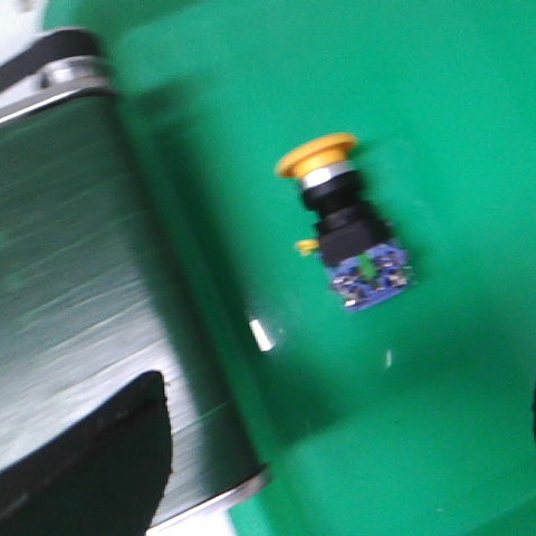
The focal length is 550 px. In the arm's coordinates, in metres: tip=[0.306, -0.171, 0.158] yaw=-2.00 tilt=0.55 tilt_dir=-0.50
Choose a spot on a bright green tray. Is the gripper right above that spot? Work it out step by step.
Bright green tray: pixel (532, 159)
Spot straight below the gripper: (345, 380)
Offset right in the picture ≈ 0.096 m
Offset up in the picture ≈ 0.108 m
Picture right, in the arm's axes = (cos(yaw), sin(yaw)) = (cos(-2.00), sin(-2.00)) = (-0.416, -0.909)
Picture up, in the arm's axes = (-sin(yaw), cos(yaw)) = (0.909, -0.416)
Move = offset right × picture right + offset up × picture up = 0.096 × (-0.416, -0.909) + 0.108 × (0.909, -0.416) = (0.058, -0.132) m
Target = tip + move = (0.306, -0.171) + (0.058, -0.132) = (0.364, -0.303) m
Length of the move = √(0.058² + (-0.132)²) = 0.144 m
Lined up (within 0.02 m)? 0.144 ≥ 0.02, so no
